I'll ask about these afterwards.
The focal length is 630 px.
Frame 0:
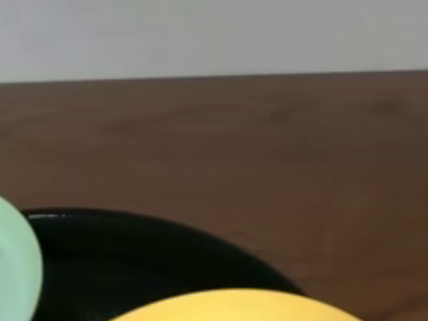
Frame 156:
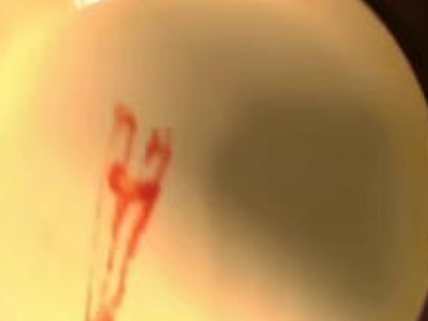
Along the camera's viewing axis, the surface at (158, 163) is 224 millimeters out.
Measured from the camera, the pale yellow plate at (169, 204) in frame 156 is 222 millimeters away.
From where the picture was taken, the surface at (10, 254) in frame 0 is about 354 millimeters away.
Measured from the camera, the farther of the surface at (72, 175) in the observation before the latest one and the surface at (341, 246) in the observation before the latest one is the surface at (72, 175) in the observation before the latest one.
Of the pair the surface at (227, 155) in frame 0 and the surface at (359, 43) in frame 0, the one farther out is the surface at (359, 43) in frame 0.
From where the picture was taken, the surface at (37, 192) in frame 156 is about 223 millimeters away.
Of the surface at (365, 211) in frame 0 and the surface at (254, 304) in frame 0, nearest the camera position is the surface at (254, 304) in frame 0.
